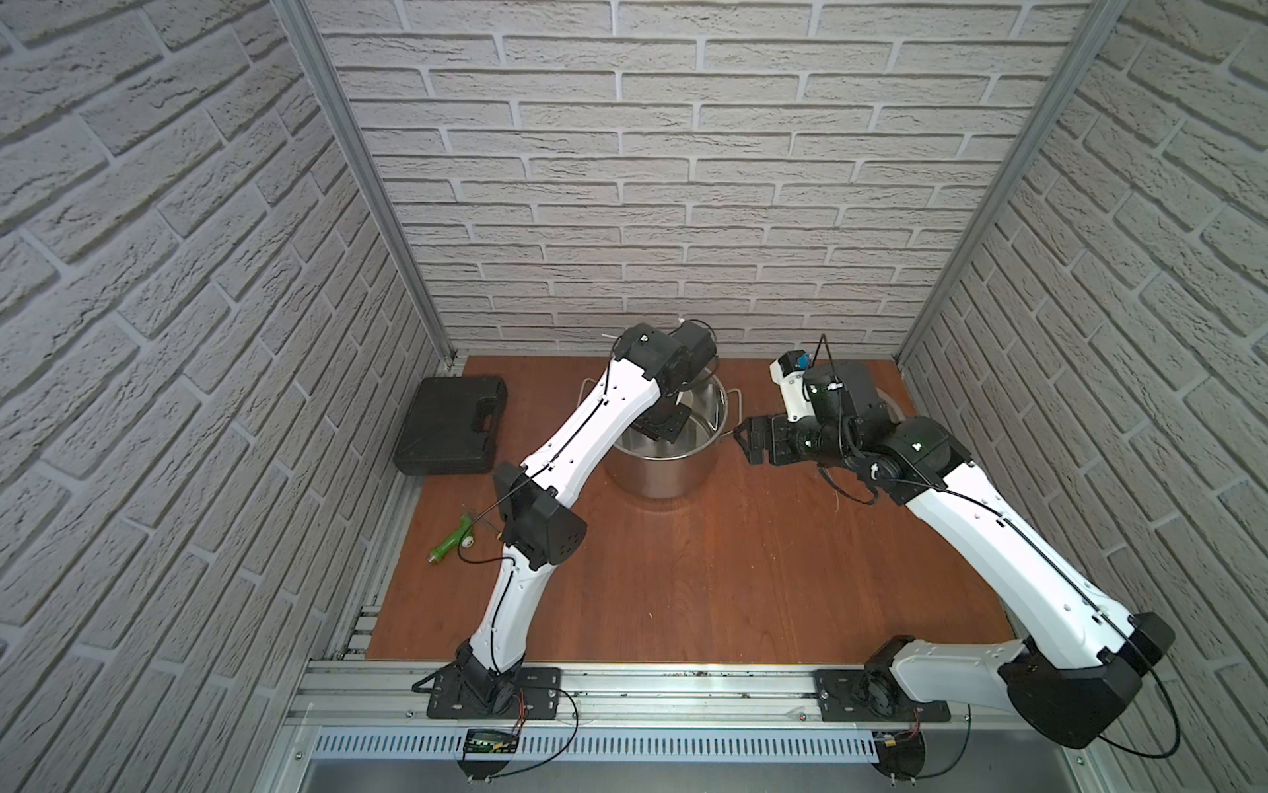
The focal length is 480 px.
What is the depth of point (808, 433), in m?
0.59
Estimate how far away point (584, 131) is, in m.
0.85
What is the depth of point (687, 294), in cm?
112.7
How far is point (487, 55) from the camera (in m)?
0.76
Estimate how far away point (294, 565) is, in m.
0.74
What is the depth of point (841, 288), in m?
1.12
